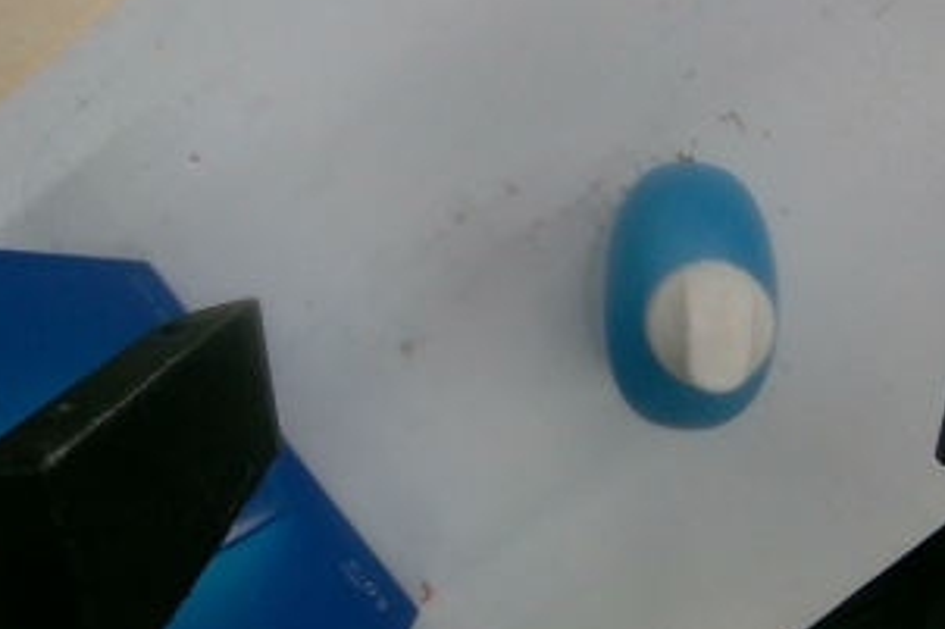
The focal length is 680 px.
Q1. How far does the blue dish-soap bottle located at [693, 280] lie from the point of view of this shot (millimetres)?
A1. 177 mm

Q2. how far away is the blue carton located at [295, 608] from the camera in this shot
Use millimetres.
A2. 288 mm

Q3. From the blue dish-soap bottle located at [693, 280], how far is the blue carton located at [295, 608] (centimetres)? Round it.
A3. 23 cm

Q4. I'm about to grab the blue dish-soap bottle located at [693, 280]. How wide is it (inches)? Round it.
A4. 2 in

